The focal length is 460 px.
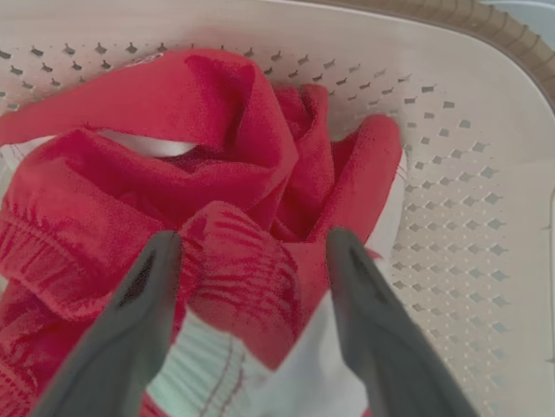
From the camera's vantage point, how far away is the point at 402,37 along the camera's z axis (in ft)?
0.629

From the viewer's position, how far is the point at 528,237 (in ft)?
0.638

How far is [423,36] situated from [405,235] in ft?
0.349

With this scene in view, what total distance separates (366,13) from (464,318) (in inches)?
5.76

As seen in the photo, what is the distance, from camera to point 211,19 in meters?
0.174

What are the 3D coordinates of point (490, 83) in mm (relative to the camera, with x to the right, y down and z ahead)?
(88, -52, 190)

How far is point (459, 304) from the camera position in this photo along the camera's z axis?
223mm

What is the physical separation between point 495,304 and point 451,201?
0.170ft

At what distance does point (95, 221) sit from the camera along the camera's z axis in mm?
142

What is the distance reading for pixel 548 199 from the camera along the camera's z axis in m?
0.184

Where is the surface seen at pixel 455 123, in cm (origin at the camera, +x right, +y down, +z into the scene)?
(8.2, -3.9, 21.2)

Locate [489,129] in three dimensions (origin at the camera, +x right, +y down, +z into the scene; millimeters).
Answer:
(93, -34, 202)

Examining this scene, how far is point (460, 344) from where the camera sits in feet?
0.724

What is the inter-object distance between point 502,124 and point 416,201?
0.203 ft

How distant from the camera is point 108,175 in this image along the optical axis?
0.518ft

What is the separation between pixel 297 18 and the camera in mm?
179
